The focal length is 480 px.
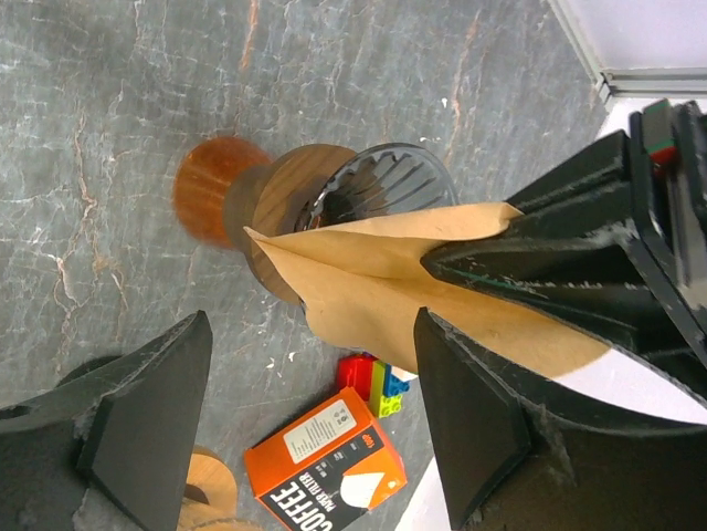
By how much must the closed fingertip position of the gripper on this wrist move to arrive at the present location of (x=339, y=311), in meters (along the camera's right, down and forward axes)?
(0.008, 0.000, 0.029)

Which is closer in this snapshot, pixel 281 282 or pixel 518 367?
pixel 518 367

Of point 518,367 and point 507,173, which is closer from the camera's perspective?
point 518,367

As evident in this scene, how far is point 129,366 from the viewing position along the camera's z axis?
0.095 m

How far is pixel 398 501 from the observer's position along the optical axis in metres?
0.710

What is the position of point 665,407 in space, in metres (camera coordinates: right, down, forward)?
(0.378, 0.173, 0.606)

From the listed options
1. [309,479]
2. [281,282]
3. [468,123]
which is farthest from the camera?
[468,123]

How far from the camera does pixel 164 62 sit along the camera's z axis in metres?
0.333

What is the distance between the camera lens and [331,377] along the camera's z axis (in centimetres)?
53.9

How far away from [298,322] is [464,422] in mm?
392

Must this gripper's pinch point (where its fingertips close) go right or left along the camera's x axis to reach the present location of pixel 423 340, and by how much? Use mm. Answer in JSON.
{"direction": "right", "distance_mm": 33}

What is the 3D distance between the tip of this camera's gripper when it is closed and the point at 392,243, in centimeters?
5.1

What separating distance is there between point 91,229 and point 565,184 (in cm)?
31.1

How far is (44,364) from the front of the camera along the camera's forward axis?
1.113 ft

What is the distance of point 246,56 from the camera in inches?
14.59

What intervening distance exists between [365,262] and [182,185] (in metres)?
0.226

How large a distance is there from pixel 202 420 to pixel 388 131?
13.30 inches

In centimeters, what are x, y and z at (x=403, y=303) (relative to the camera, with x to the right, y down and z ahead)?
(1.9, 1.5, 18.9)

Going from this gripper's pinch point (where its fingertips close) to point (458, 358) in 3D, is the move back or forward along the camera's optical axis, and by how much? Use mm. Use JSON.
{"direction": "back", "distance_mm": 42}

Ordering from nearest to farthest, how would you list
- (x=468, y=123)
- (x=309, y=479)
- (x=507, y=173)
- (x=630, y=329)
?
(x=630, y=329) < (x=309, y=479) < (x=468, y=123) < (x=507, y=173)

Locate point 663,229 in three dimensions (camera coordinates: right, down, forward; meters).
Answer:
(0.083, -0.010, 0.135)

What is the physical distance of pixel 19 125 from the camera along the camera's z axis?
288 millimetres

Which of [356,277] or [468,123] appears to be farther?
[468,123]

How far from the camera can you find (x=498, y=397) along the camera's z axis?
8.5cm

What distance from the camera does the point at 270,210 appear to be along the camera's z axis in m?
0.262

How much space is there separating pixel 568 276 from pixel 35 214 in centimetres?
32.4

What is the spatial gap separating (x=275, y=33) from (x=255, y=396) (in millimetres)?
336
